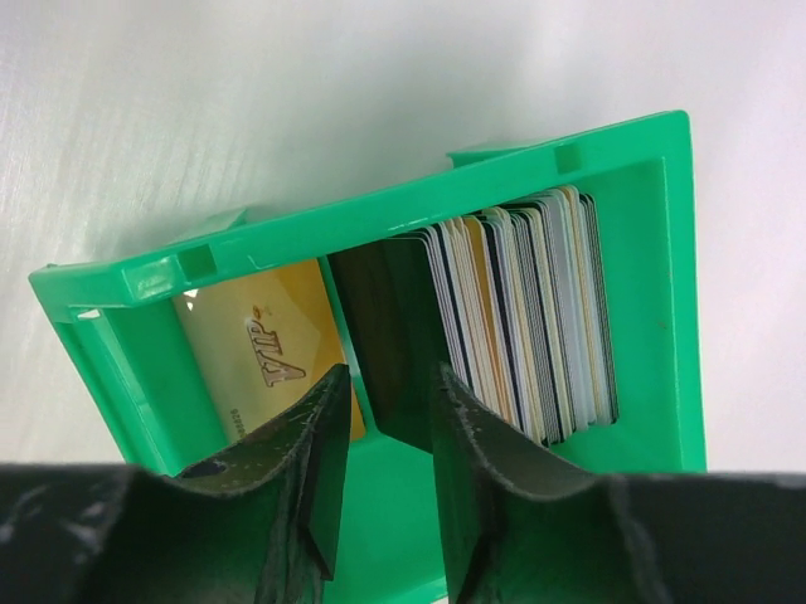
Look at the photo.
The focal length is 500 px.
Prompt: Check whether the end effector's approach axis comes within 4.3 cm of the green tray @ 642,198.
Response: Nope

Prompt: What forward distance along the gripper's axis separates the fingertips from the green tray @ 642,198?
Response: Close to 3.2 cm.

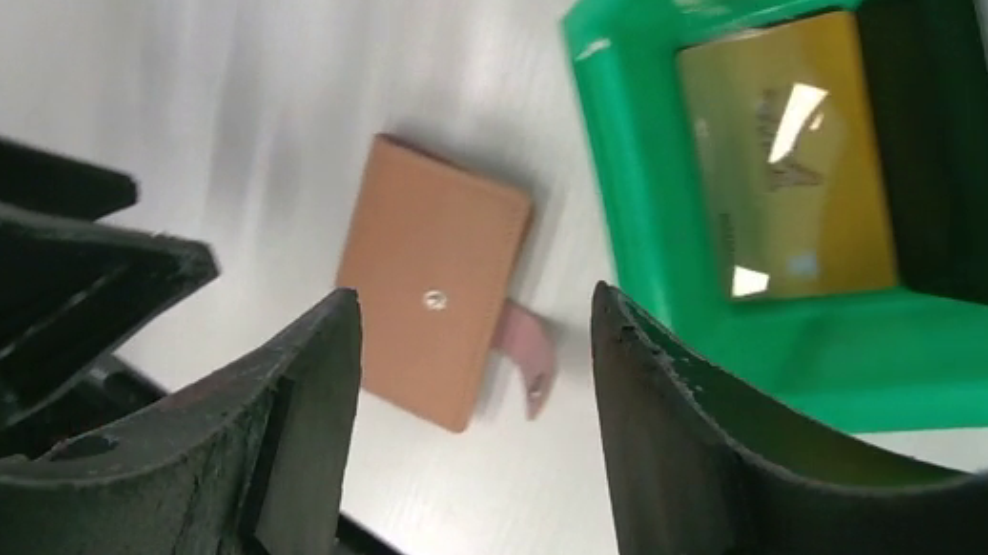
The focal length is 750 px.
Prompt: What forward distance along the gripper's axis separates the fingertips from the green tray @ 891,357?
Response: Close to 1.0 cm.

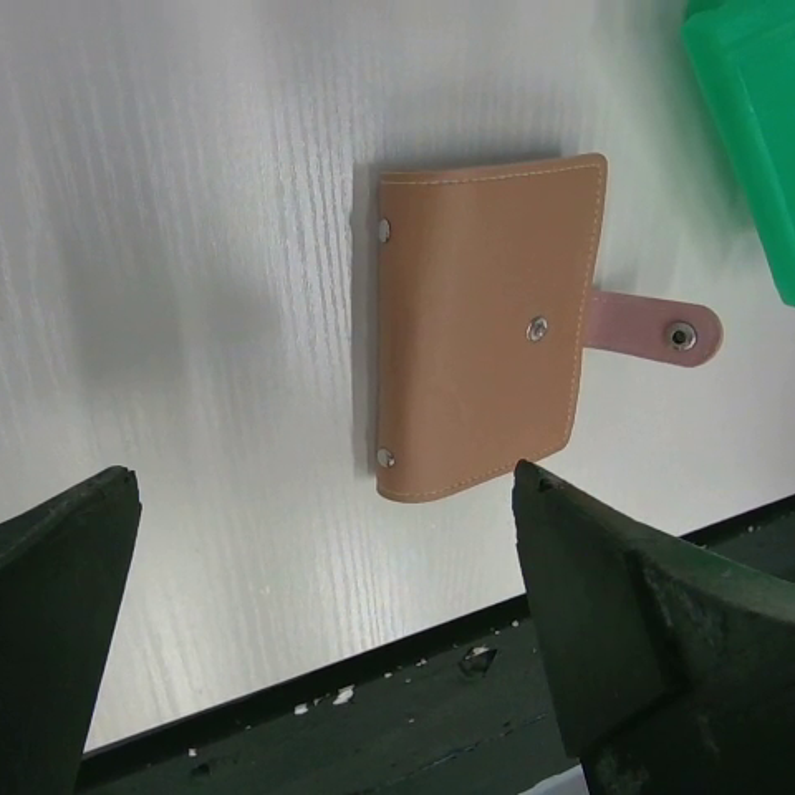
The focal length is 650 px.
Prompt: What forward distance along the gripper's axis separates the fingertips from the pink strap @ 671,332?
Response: Close to 7.1 cm.

